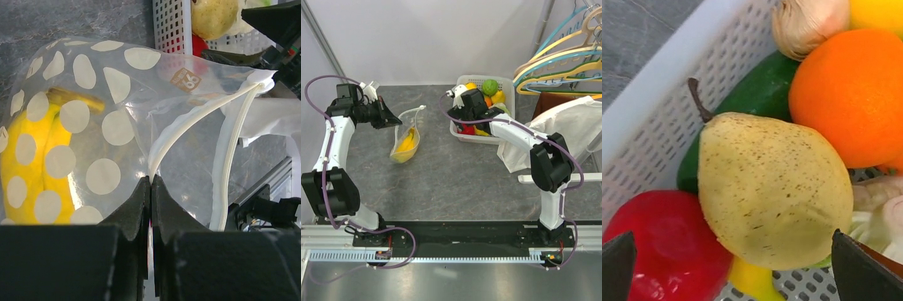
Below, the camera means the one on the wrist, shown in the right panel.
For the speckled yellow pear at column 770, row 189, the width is 7.3 centimetres.
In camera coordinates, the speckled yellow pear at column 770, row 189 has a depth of 14.5 centimetres.
